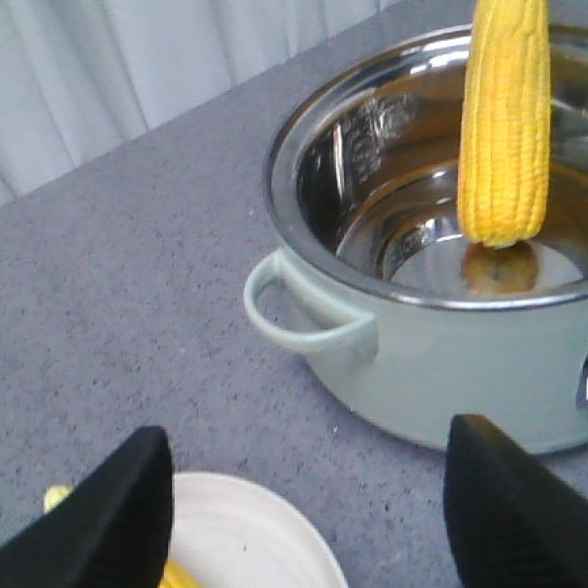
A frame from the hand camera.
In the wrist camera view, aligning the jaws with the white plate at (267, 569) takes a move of 0.02 metres left and 0.18 metres down.
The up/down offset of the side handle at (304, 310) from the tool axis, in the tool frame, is 0.06 metres down.
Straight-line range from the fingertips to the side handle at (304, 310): 0.22 metres.
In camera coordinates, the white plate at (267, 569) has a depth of 0.35 metres.
